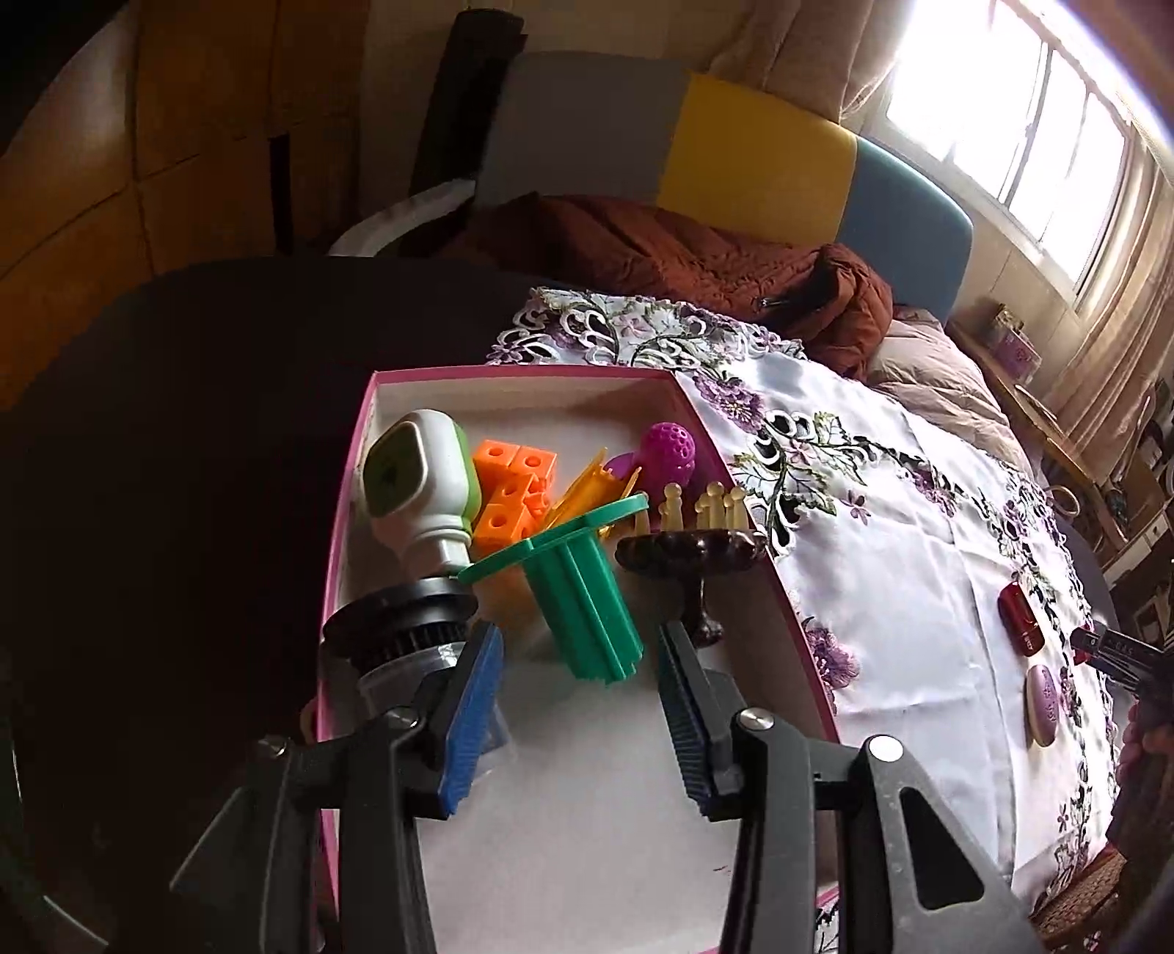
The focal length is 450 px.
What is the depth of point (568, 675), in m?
0.18
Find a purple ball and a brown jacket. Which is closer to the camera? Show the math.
Purple ball: at (666, 452), depth ~ 21.1 cm
Brown jacket: at (821, 296), depth ~ 56.6 cm
Compare the depths: 21.1 < 56.6
Answer: purple ball
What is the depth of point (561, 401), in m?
0.27
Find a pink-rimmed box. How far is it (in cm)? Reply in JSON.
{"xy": [580, 846], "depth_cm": 13.4}
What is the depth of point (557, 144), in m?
0.68
